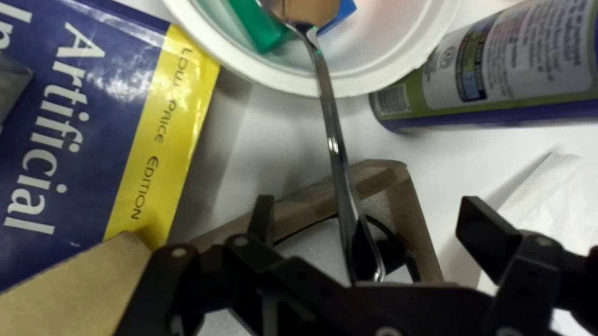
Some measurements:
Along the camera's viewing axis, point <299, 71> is 14.8 centimeters out.
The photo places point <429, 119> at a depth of 17.5 centimeters.
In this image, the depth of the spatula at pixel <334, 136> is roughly 14.4 centimeters.
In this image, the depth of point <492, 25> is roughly 13.4 centimeters.
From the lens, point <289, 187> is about 20.6 centimeters away.
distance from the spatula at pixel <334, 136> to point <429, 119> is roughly 6.1 centimeters
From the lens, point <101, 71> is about 13.4 centimeters away.
